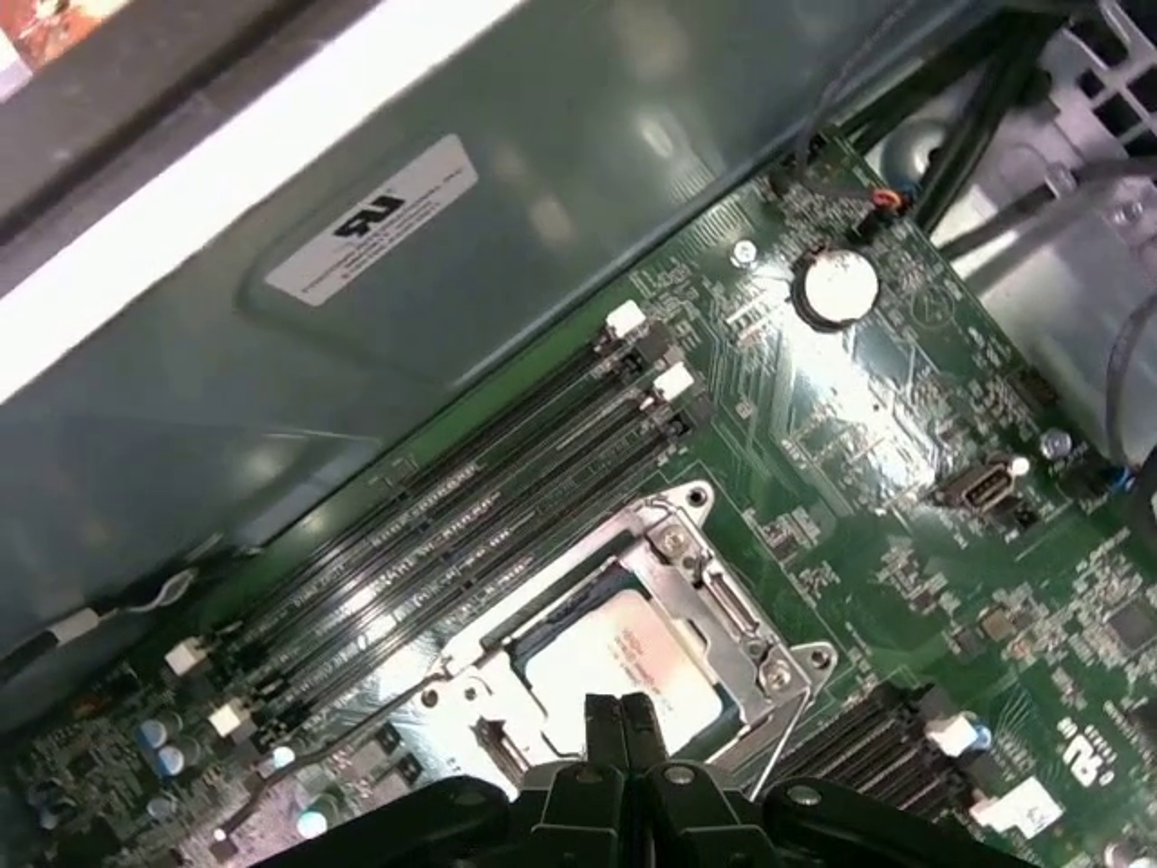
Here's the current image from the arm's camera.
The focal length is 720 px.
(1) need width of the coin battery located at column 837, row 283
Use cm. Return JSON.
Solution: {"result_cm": 2.3}
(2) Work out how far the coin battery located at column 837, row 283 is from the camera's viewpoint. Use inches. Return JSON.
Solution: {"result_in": 7.7}
